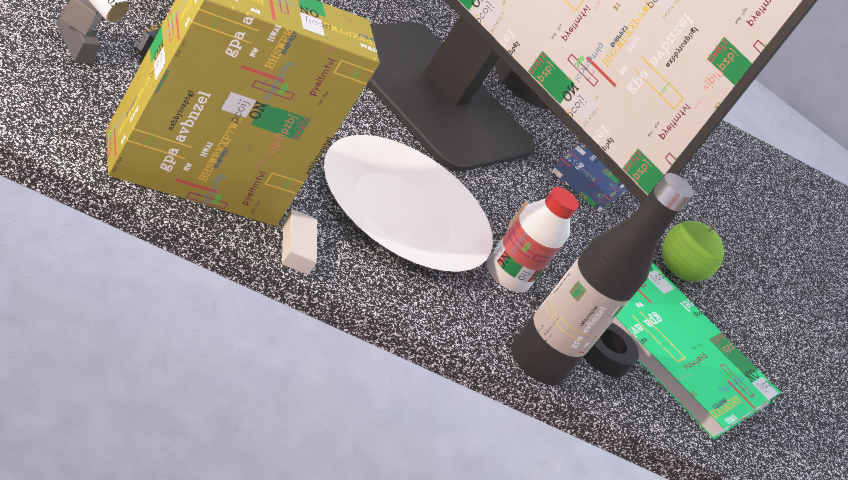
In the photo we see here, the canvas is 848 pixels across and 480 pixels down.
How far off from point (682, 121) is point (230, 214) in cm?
46.3

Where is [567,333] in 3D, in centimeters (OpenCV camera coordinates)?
(12.9, 8.4, 150.9)

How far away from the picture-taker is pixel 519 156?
1.82 m

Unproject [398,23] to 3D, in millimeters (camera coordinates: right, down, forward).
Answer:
(-29, -245, 1893)

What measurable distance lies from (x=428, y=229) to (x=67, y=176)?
376 millimetres

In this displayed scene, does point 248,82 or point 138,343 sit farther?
point 138,343

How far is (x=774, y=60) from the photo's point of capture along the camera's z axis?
435.5cm

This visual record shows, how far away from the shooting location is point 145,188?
4.759 feet

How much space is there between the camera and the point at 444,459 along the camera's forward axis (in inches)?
102.67

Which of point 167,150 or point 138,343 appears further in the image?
point 138,343

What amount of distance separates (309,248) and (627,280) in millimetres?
282

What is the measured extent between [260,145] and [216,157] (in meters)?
0.04

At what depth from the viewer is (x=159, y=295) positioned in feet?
8.35

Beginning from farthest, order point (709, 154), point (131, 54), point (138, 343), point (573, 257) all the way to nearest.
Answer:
point (138, 343)
point (709, 154)
point (573, 257)
point (131, 54)

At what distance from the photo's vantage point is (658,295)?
1.73 meters

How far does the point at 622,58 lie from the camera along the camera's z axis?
5.489 feet

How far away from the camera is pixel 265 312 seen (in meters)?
2.65

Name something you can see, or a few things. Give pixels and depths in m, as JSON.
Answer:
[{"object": "block", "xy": [299, 242], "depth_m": 1.478}, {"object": "box", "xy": [240, 101], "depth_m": 1.407}]
